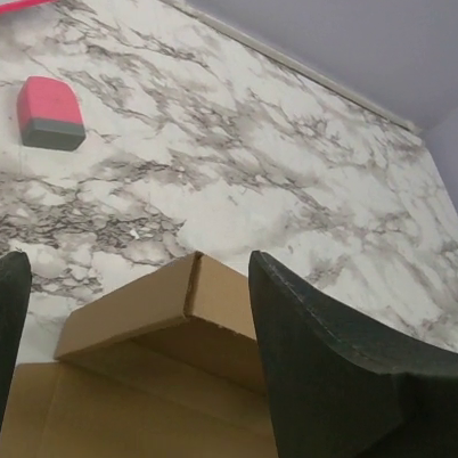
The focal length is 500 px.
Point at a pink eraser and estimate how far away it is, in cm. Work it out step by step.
Pixel: (48, 108)
Edges: (17, 113), (80, 113)
Span in pixels = 80 - 17 = 63 px
Actual span: about 4.5 cm
Depth = focal length * actual span / span in pixels = 500 * 4.5 / 63 = 35.7 cm
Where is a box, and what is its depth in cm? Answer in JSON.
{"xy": [148, 399], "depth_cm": 31.9}
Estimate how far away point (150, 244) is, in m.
0.38
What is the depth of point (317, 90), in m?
0.70
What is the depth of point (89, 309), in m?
0.29
